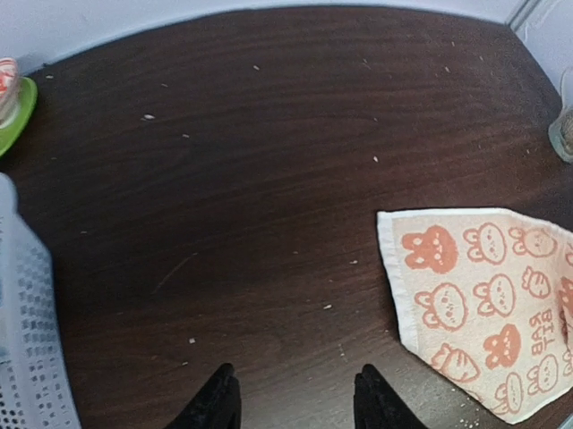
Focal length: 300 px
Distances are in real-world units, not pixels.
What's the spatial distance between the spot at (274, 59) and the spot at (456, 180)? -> ~262 mm
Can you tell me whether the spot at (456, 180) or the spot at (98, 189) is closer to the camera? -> The spot at (98, 189)
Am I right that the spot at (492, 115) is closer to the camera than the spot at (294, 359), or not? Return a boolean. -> False
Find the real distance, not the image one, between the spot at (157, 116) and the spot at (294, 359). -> ~284 mm
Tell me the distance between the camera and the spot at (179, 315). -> ~240 mm
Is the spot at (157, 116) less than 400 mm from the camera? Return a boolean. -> True
